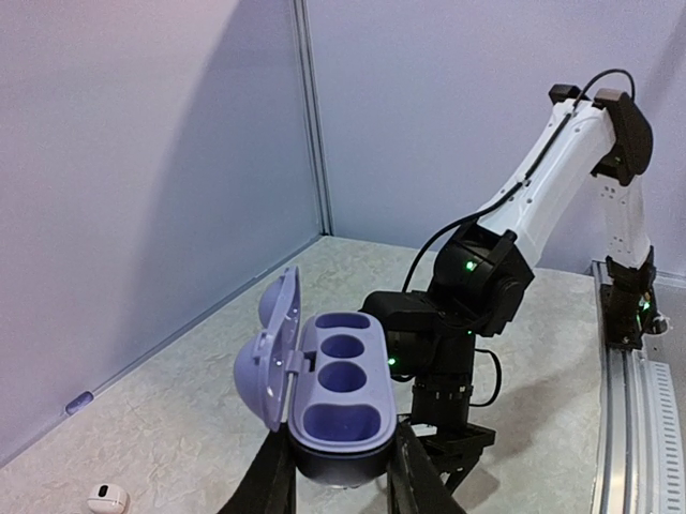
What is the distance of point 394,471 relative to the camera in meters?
0.08

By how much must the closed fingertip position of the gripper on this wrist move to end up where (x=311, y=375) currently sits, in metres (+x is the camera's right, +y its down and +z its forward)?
(-0.008, -0.019, 0.002)

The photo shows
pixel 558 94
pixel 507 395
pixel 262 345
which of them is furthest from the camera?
pixel 507 395

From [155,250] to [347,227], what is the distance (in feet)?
1.88

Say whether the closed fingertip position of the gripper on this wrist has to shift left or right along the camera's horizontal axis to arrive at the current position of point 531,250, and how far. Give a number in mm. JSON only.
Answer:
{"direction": "right", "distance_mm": 168}

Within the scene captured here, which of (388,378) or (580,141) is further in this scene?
(580,141)

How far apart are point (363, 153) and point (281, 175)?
22.1cm

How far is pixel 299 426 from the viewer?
7.8 cm

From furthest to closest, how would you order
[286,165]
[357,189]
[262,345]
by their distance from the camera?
[357,189] > [286,165] > [262,345]

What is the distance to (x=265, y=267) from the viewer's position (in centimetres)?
89.1

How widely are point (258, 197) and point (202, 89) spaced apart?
0.29m

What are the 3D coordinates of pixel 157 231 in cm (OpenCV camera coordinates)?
(-34.0, -3.7, 61.9)

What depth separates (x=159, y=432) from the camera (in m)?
0.43

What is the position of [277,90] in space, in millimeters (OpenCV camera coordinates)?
(-155, -397, 830)

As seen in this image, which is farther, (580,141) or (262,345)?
(580,141)

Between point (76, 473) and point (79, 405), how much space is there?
0.15 metres

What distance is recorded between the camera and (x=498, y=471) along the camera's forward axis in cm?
33.7

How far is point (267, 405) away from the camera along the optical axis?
0.239ft

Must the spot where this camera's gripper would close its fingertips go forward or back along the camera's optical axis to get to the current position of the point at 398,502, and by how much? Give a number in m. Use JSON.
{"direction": "back", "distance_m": 0.017}

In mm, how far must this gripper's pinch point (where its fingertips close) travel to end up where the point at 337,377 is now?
18

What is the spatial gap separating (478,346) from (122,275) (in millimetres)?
614

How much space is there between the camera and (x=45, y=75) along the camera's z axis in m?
0.38

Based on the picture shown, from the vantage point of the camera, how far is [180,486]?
0.35 metres

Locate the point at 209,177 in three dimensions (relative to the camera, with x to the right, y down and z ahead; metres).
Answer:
(-0.267, -0.152, 0.704)

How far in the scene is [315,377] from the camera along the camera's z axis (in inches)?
3.66

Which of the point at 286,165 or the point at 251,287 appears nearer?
the point at 251,287

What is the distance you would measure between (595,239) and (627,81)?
0.36 meters
